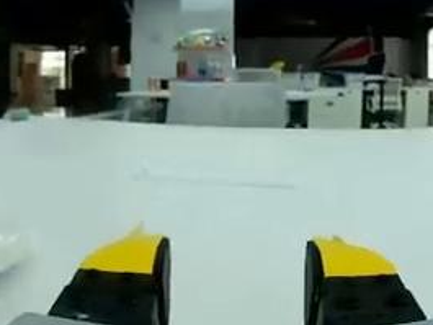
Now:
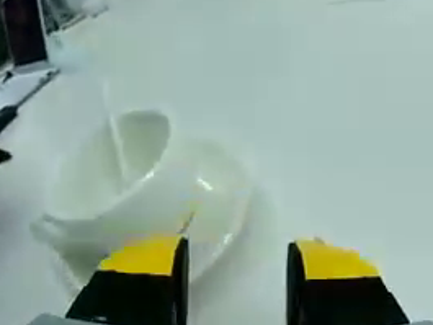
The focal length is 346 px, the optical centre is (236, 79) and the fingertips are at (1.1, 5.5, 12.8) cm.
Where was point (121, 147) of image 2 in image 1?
out of view
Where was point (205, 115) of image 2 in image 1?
[17, 219]
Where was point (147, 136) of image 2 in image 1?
out of view
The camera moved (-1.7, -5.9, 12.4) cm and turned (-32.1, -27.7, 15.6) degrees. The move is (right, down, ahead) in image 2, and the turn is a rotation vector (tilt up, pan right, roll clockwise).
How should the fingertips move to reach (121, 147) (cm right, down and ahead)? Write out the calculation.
Match in image 1: out of view, so can't triangulate
Depth by eye ≈ 23.0 cm
Right of the camera ≈ -8.1 cm
Down from the camera ≈ 4.8 cm
From the fingertips = (right, down, depth) - fingertips = (-8.1, 4.8, 23.0) - (1.1, 5.5, 12.8) = (-9.2, -0.7, 10.2) cm
Would closing now pinch that exact spot? no
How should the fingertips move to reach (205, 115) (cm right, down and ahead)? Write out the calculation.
Match in image 1: (17, 219)
Lens distortion: too large to triangulate
Depth by eye ≈ 33.7 cm
Right of the camera = (x - centre x) × depth / focal length = (205 - 236) × 33.7 / 346 = -3.0 cm
Down from the camera = (y - centre y) × depth / focal length = (115 - 79) × 33.7 / 346 = 3.5 cm
From the fingertips = (right, down, depth) - fingertips = (-3.0, 3.5, 33.7) - (1.1, 5.5, 12.8) = (-4.1, -2.0, 20.9) cm
Would closing now pinch that exact spot? no
